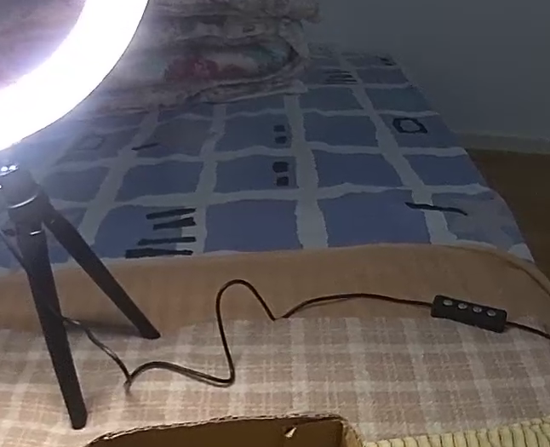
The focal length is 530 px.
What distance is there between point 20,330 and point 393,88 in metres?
0.945

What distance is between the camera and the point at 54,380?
406mm

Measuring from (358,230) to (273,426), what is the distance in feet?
1.147

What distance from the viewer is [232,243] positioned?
59.3cm

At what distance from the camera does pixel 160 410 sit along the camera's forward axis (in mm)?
373

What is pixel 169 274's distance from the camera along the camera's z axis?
1.723ft

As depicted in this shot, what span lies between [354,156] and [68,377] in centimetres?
56.6

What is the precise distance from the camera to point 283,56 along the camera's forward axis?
1.032 metres

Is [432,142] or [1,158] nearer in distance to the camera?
[1,158]

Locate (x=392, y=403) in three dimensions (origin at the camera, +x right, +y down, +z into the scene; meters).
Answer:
(0.088, 0.130, 0.365)

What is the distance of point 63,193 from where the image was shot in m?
0.753

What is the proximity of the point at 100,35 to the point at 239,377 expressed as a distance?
271 millimetres

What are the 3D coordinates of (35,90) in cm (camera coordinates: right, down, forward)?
(-14.4, -8.8, 29.3)

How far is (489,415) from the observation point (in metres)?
0.345

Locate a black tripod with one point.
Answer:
(46, 289)

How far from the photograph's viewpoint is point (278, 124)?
93.4 centimetres

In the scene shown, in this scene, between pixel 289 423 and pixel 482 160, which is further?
pixel 482 160

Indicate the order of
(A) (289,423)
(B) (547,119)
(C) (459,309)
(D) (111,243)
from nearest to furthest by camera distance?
(A) (289,423) → (C) (459,309) → (D) (111,243) → (B) (547,119)
